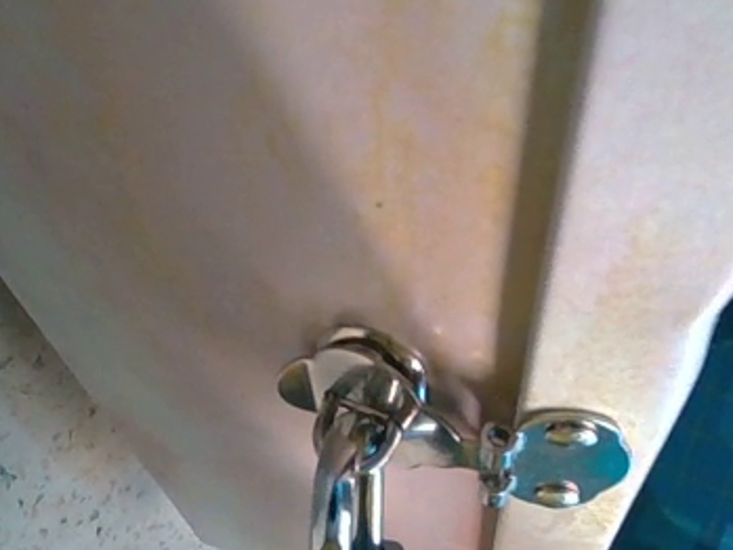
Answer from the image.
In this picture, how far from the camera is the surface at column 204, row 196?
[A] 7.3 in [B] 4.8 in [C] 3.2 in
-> [C] 3.2 in
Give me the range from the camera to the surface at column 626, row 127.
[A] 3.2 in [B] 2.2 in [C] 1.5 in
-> [B] 2.2 in
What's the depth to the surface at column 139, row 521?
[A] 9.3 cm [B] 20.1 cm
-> [B] 20.1 cm
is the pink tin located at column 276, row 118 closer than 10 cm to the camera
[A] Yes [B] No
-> [A] Yes
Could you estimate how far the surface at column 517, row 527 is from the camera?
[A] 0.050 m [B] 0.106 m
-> [B] 0.106 m
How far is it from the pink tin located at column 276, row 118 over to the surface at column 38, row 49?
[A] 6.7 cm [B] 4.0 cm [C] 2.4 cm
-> [C] 2.4 cm
